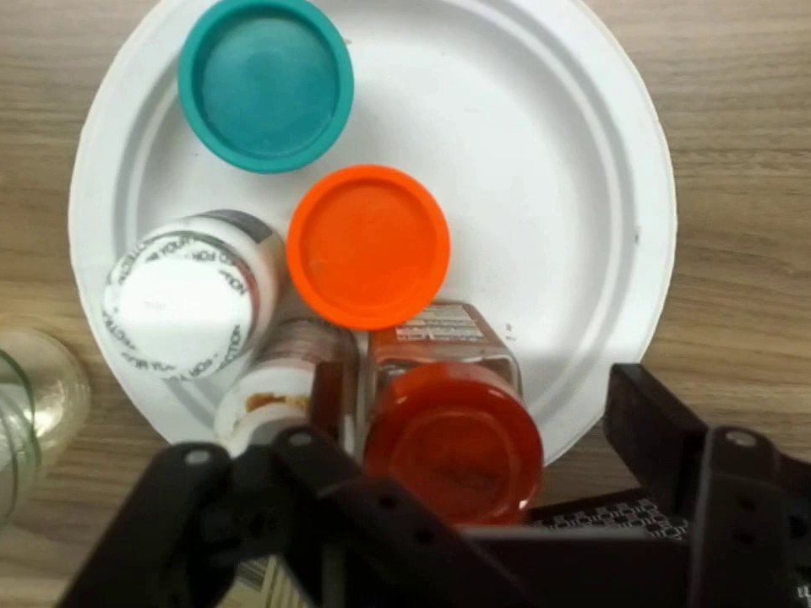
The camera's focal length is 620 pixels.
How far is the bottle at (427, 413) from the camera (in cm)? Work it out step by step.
Physical span ≈ 3.9 cm
Opposite edges: (367, 413), (528, 413)
Span in the image = 528 − 367 = 161 px
Distance from the camera = focal length × physical span ÷ span in the image = 620 × 3.9 ÷ 161 = 15.0 cm
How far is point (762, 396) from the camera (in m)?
0.26
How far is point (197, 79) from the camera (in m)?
0.18
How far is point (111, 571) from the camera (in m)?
0.09
